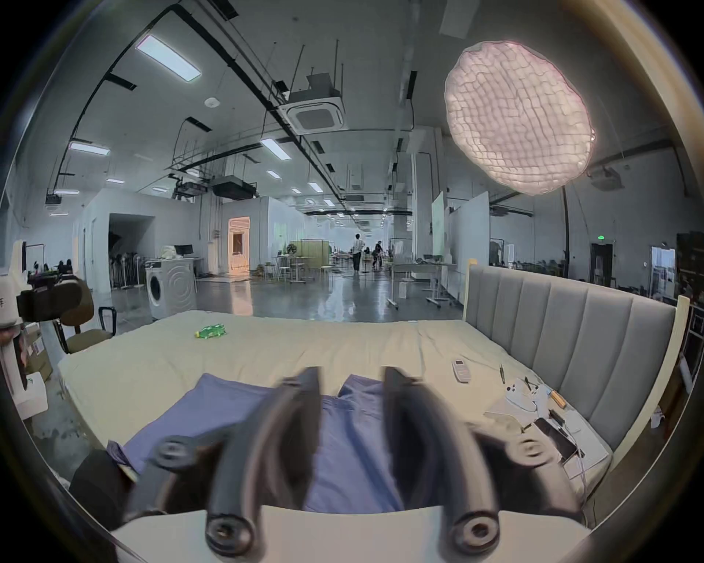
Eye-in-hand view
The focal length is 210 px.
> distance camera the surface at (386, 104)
4.33 m
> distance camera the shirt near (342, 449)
0.35 m
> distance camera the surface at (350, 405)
0.47 m
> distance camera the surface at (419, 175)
5.71 m
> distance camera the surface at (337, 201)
7.84 m
